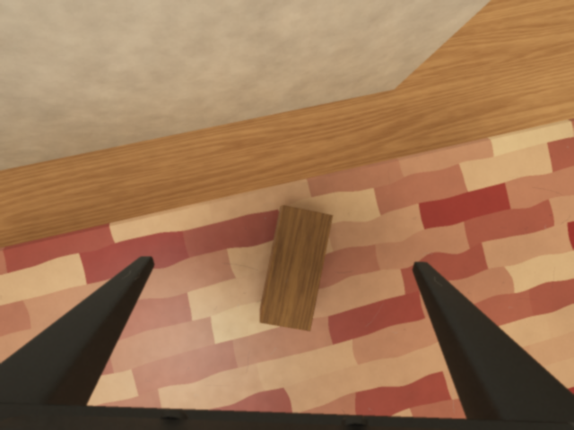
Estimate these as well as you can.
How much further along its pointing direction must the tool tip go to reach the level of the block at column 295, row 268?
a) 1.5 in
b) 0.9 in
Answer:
a
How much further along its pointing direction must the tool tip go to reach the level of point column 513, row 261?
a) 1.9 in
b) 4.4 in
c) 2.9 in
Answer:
c
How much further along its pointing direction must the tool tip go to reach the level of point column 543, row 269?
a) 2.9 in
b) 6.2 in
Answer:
a
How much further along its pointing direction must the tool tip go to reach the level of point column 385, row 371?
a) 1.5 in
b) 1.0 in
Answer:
b
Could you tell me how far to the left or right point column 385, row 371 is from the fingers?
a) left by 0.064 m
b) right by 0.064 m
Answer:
b
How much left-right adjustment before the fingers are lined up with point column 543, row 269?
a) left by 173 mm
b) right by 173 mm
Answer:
b
